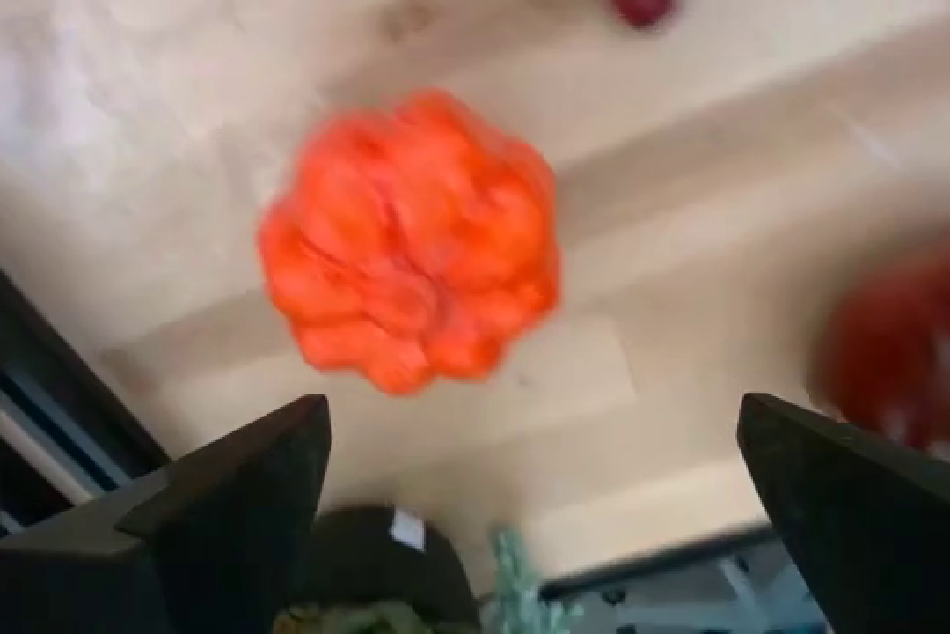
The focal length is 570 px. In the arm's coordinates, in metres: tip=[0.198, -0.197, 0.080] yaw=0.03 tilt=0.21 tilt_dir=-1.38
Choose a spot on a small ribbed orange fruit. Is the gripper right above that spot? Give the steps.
Small ribbed orange fruit: pixel (410, 238)
Going straight down, the gripper lands at: (513, 325)
Error right in the picture ≈ -0.023 m
Error up in the picture ≈ 0.024 m
Picture right, in the arm's axes = (cos(yaw), sin(yaw)) = (cos(0.03), sin(0.03)) = (1.000, 0.030)
Picture up, in the arm's axes = (-sin(yaw), cos(yaw)) = (-0.030, 1.000)
Move = error right * picture right + error up * picture up = -0.023 * (1.000, 0.030) + 0.024 * (-0.030, 1.000) = (-0.024, 0.023) m
New position = tip + move = (0.198, -0.197) + (-0.024, 0.023) = (0.174, -0.174) m
Length of the move = sqrt((-0.024)^2 + 0.023^2) = 0.033 m
Lined up (within 0.02 m)? 0.033 >= 0.02, so no
